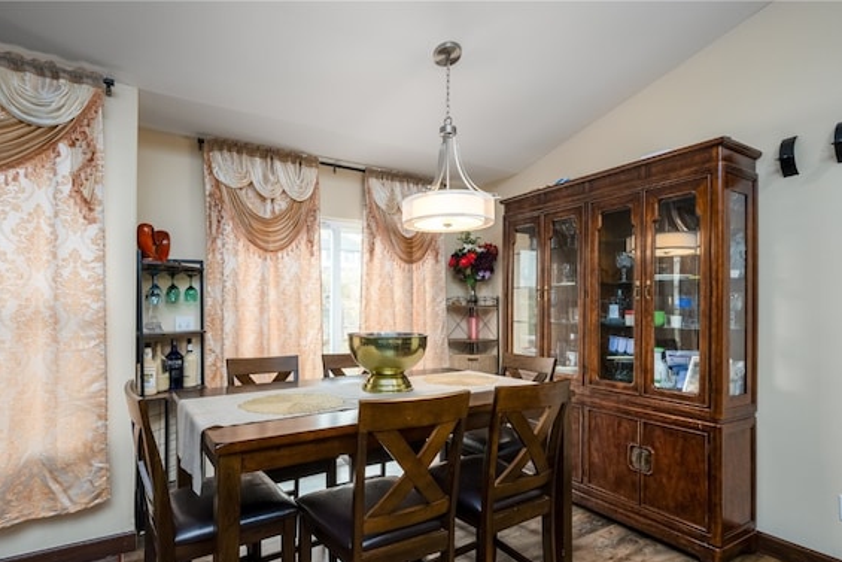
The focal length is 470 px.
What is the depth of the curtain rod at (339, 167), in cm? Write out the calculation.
Opposite edges: (319, 162), (365, 171)
Actual span ≈ 37.8 cm
Span in pixels = sqrt((365 - 319)^2 + (171 - 162)^2) = 47 px
Distance = focal length * actual span / span in pixels = 470 * 37.8 / 47 = 378.0 cm
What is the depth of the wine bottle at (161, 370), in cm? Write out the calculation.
Opposite edges: (162, 342), (162, 392)
Actual span ≈ 30.7 cm
Span in pixels = 392 - 342 = 50 px
Distance = focal length * actual span / span in pixels = 470 * 30.7 / 50 = 288.6 cm
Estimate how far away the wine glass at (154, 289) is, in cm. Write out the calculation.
Opposite edges: (154, 273), (154, 306)
Actual span ≈ 21.0 cm
Span in pixels = 306 - 273 = 33 px
Distance = focal length * actual span / span in pixels = 470 * 21.0 / 33 = 299.1 cm
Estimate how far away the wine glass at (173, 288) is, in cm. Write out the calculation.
Opposite edges: (172, 273), (173, 304)
Actual span ≈ 20.6 cm
Span in pixels = sqrt((173 - 172)^2 + (304 - 273)^2) = 31 px
Distance = focal length * actual span / span in pixels = 470 * 20.6 / 31 = 312.3 cm
